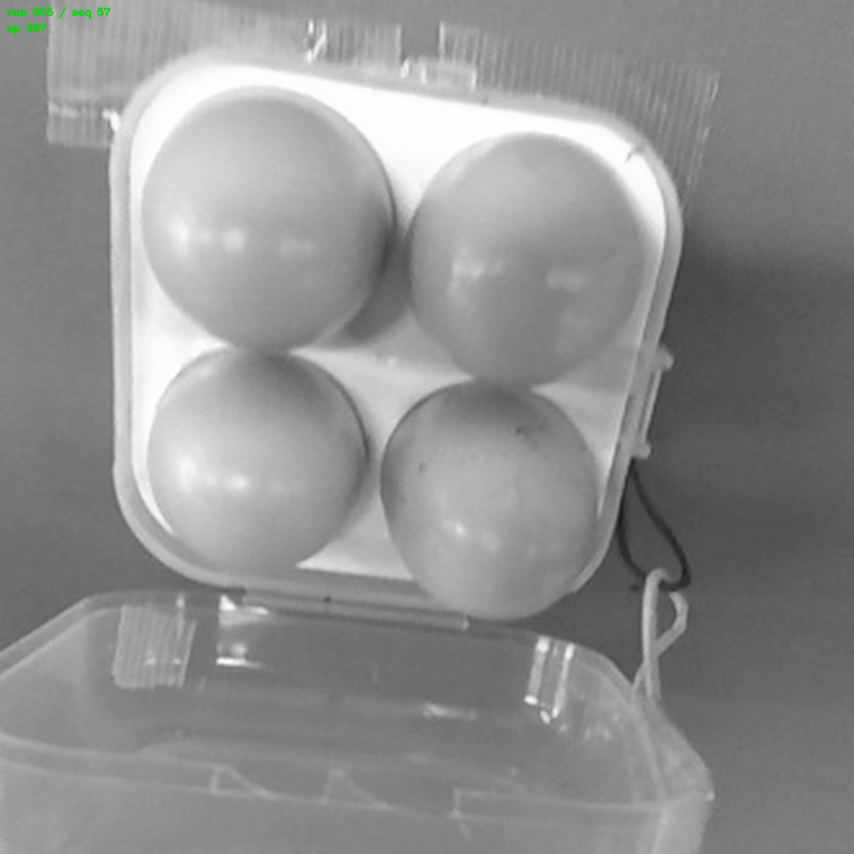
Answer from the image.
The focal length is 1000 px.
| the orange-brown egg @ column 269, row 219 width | 42 mm. |
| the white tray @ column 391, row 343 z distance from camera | 192 mm. |
